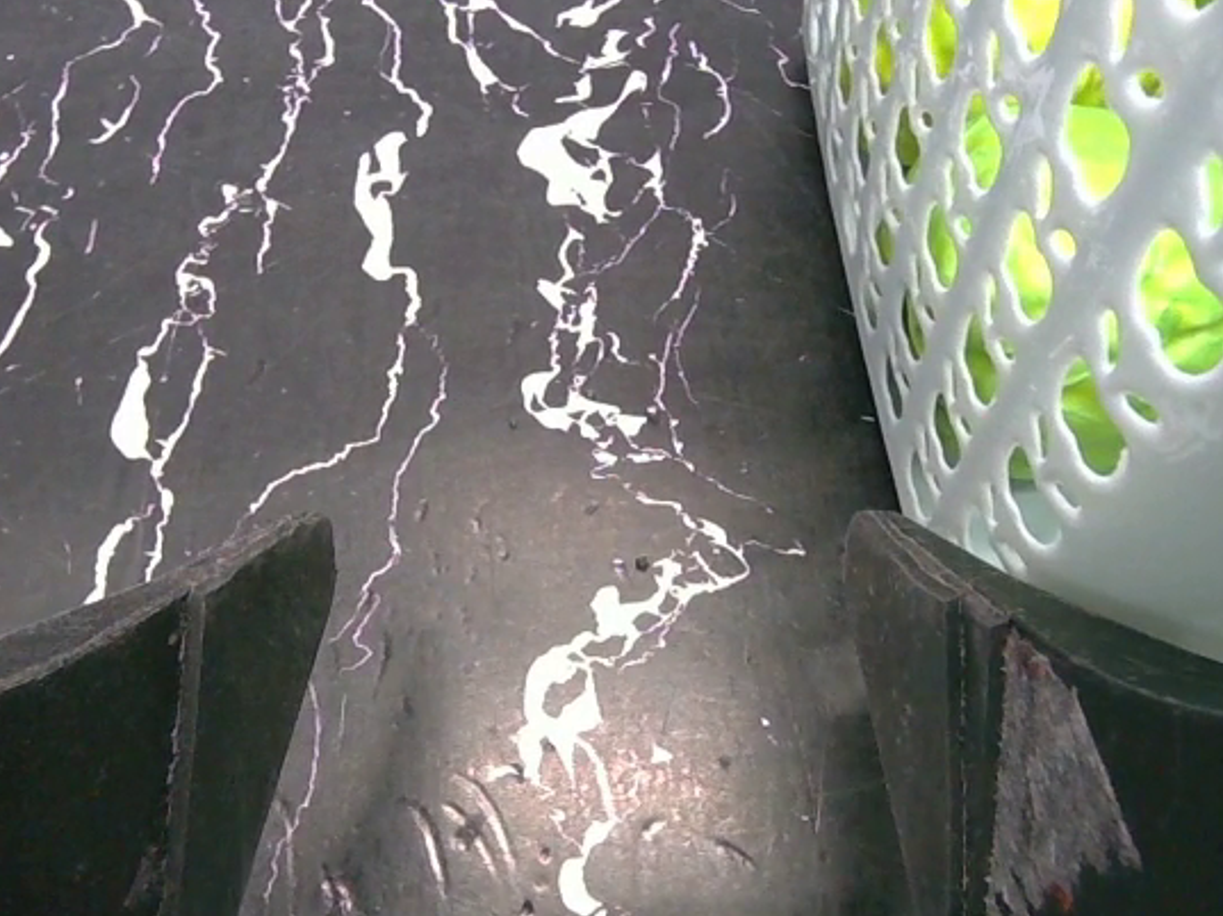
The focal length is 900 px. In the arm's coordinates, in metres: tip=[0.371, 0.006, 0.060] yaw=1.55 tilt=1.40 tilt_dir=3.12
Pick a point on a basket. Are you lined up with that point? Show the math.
Basket: at (1215, 534)
Going straight down, the gripper lands at: (600, 618)
Error right in the image ≈ 0.066 m
Error up in the image ≈ -0.026 m, after correcting for the viewing angle (in raw pixels, the point is above the landing spot)
Image right, in the arm's axes = (cos(yaw), sin(yaw)) = (cos(1.55), sin(1.55)) = (0.021, 1.000)
Image up, in the arm's axes = (-sin(yaw), cos(yaw)) = (-1.000, 0.021)
Move = error right × image right + error up × image up = 0.066 × (0.021, 1.000) + (-0.026) × (-1.000, 0.021) = (0.027, 0.065) m
New position = tip + move = (0.371, 0.006) + (0.027, 0.065) = (0.398, 0.071) m
Distance to move = √(0.027² + 0.065²) = 0.070 m
Lined up (within 0.02 m)? 0.070 ≥ 0.02, so no
